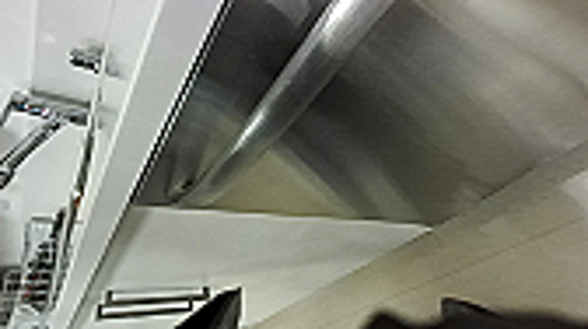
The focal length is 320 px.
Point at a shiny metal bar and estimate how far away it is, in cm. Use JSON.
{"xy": [348, 19], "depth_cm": 19.0}
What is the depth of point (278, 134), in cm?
25.3
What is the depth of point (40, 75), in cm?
91.4
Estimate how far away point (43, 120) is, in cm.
100.5
